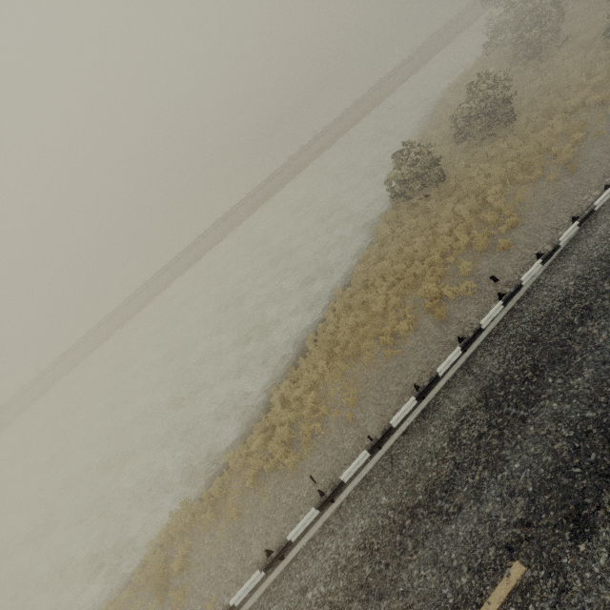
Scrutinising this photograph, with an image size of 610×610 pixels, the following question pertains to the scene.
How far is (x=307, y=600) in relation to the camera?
7.46m

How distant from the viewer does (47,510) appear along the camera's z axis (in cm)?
1752

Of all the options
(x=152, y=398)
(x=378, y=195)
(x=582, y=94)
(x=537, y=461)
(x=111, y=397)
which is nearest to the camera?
(x=537, y=461)

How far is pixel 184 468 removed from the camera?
1362cm

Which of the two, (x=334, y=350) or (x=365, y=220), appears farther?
(x=365, y=220)

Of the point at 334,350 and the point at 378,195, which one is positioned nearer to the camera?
the point at 334,350

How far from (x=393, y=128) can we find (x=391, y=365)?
25655 millimetres

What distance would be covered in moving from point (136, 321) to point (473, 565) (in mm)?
33080

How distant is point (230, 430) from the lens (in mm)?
13547

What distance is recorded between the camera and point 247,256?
2672 cm

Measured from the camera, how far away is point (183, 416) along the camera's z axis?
645 inches

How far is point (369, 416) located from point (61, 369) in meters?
34.3

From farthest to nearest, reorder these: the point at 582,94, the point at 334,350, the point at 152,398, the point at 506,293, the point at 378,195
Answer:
the point at 378,195
the point at 152,398
the point at 582,94
the point at 334,350
the point at 506,293

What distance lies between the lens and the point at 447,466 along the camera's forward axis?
775 cm

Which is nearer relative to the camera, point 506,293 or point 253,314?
point 506,293

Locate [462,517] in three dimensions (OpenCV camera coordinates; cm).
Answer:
(358, 481, 692)

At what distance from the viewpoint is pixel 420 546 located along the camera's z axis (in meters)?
6.97

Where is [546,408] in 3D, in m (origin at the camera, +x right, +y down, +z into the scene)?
(5.88, 2.52, 7.43)

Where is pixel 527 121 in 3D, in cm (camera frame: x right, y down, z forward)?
(1205, -994, 1652)

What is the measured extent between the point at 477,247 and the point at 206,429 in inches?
568
